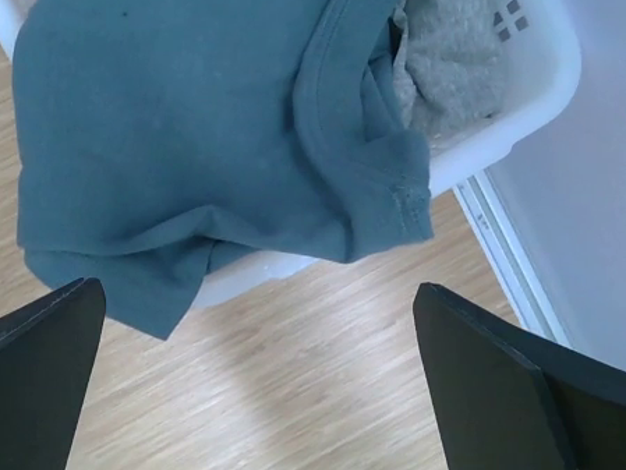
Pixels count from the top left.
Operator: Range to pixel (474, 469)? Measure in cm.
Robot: I'd estimate 11.2 cm.
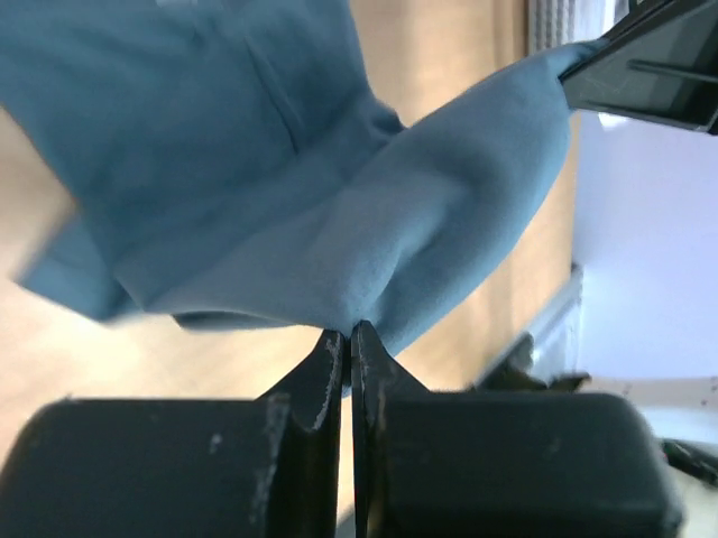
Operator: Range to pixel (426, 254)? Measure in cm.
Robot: I'd estimate 16.3 cm.
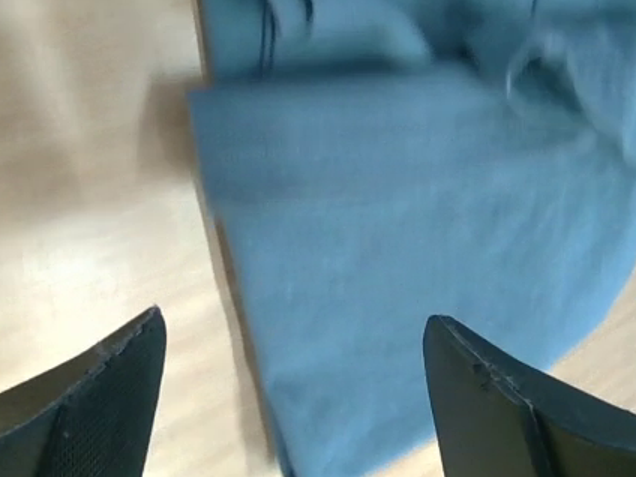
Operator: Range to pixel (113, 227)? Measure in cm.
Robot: I'd estimate 18.6 cm.
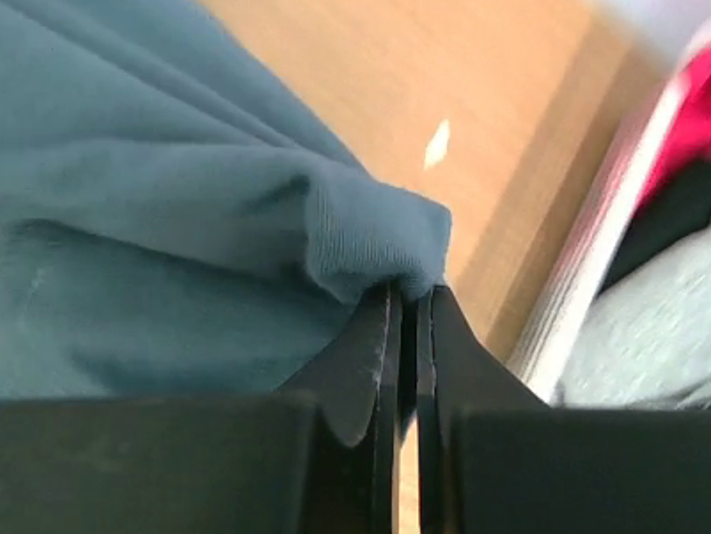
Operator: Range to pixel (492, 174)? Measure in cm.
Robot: I'd estimate 50.2 cm.
